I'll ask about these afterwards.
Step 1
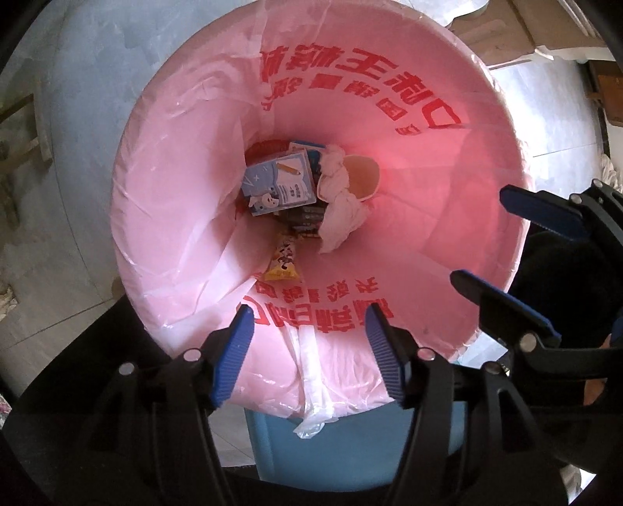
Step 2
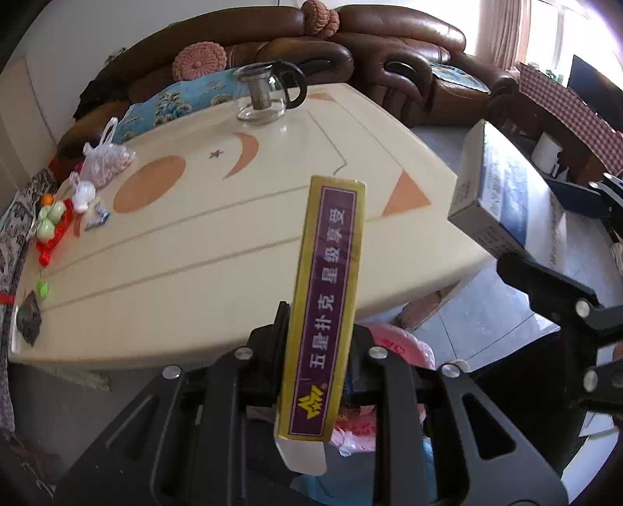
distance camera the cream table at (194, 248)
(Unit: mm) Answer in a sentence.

It's roughly 328 mm from the lens.

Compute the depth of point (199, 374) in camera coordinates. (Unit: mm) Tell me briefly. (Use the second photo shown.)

Close to 68 mm.

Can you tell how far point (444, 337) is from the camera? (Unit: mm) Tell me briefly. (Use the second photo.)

659 mm, roughly.

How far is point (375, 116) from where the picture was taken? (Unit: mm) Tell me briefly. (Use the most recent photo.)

Roughly 545 mm from the viewpoint.

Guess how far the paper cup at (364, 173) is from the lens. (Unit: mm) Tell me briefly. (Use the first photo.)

Approximately 279 mm.

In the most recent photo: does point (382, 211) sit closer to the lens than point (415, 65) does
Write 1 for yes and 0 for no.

1

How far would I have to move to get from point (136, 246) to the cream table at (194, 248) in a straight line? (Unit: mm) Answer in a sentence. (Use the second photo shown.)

I get 134 mm.

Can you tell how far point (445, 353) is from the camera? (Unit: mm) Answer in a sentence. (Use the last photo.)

I'd say 628 mm.

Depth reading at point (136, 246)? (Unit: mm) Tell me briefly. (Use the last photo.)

Maybe 339 mm.

